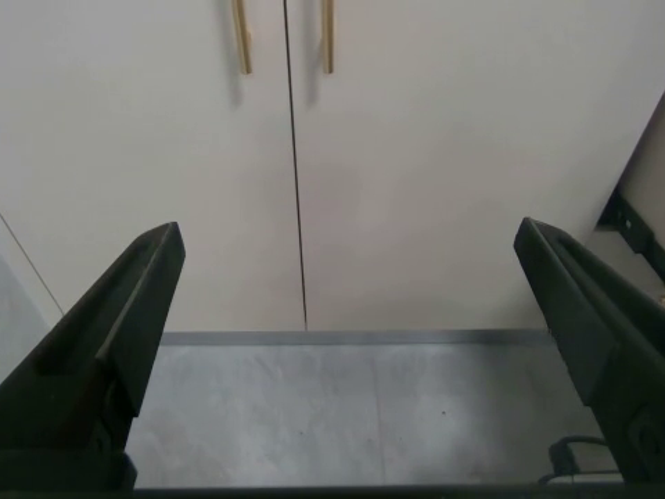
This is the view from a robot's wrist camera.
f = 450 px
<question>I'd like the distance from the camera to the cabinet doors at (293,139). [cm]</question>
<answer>About 55.0 cm</answer>
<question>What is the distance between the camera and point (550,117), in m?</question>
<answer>About 0.538 m</answer>
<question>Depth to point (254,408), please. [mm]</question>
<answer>About 843 mm</answer>
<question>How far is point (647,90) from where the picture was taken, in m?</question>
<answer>About 0.519 m</answer>
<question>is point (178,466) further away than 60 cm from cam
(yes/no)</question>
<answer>Yes</answer>
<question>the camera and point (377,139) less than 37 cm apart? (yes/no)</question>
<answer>No</answer>
